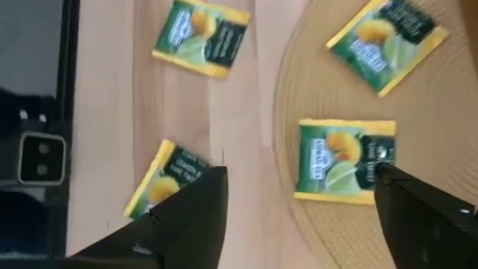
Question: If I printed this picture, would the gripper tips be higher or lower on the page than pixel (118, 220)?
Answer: The gripper tips are higher in the picture.

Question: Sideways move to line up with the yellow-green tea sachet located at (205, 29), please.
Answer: For the yellow-green tea sachet located at (205, 29): 76 millimetres left.

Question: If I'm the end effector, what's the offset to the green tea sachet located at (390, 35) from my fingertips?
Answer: 83 millimetres right, 23 millimetres up and 197 millimetres forward to get there.

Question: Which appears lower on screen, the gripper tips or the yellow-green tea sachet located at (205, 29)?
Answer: In the picture, the gripper tips appear lower than the yellow-green tea sachet located at (205, 29).

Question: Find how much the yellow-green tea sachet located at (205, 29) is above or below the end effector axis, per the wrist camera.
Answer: Move 25 millimetres up.

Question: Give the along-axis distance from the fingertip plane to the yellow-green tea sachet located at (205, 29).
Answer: 236 millimetres more.

